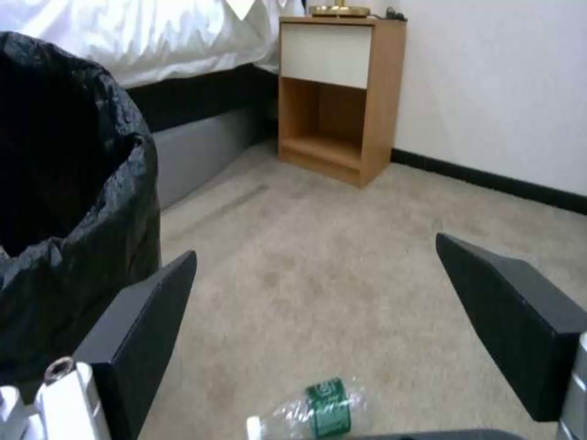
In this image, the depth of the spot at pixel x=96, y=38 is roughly 0.671m.
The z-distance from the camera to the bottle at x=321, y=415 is 0.413m.
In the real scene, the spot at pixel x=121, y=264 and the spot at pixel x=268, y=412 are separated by 0.298m, point to point.
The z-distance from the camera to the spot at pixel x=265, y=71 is 1.229m.
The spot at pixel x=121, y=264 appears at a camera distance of 0.284m.
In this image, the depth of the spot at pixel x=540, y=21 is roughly 0.945m.
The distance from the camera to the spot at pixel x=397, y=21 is 1.070m.
